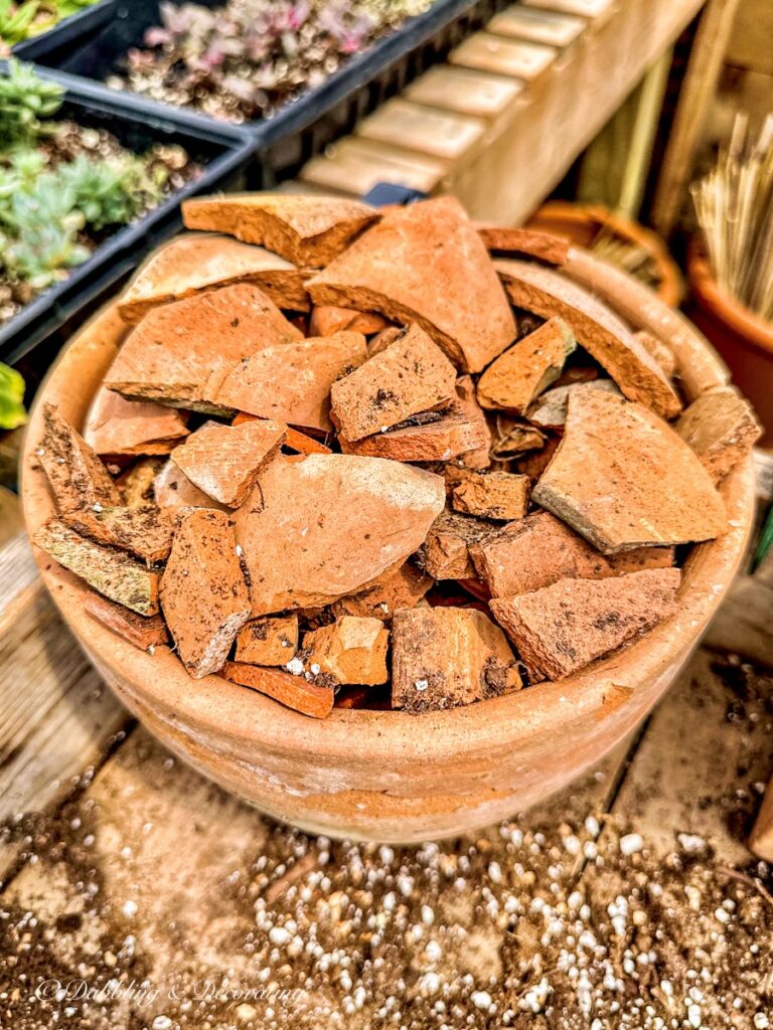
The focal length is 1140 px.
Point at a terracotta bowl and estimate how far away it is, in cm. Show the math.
Position in the image: (399, 747)
Opposite edges: (111, 686), (692, 645)
Span in the image = √((692 − 111)² + (686 − 645)²) = 582 px
Physical span ≈ 21.8 cm
Distance = focal length × physical span / span in the image = 1140 × 21.8 / 582 = 42.7 cm
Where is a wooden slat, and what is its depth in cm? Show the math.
Position in the image: (371, 168)
Opposite edges: (303, 167), (446, 170)
Span in the image = √((446 − 303)² + (170 − 167)²) = 143 px
Physical span ≈ 8.7 cm
Distance = focal length × physical span / span in the image = 1140 × 8.7 / 143 = 69.4 cm
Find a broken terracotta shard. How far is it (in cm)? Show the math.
Position in the image: (426, 282)
Opposite edges: (351, 244), (514, 325)
Span in the image = √((514 − 351)² + (325 − 244)²) = 182 px
Physical span ≈ 7.7 cm
Distance = focal length × physical span / span in the image = 1140 × 7.7 / 182 = 48.2 cm
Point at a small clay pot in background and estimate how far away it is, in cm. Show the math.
Position in the image: (612, 230)
Opposite edges: (545, 204), (682, 285)
Span in the image = √((682 − 545)² + (285 − 204)²) = 159 px
Physical span ≈ 14.2 cm
Distance = focal length × physical span / span in the image = 1140 × 14.2 / 159 = 101.8 cm
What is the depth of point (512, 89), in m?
0.736
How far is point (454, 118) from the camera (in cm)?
72.1
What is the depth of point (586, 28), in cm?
79.7
